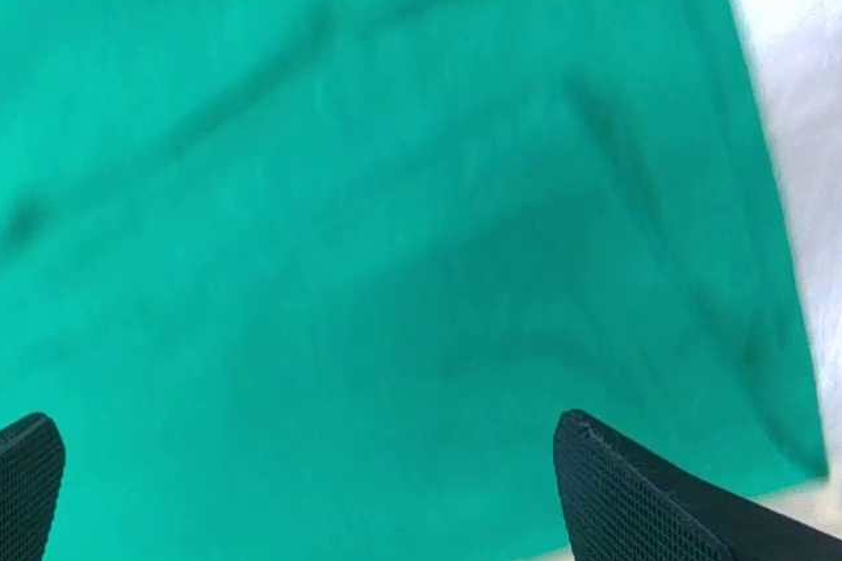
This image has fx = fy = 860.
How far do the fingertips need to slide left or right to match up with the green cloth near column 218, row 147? About 2.6 cm left, I think.
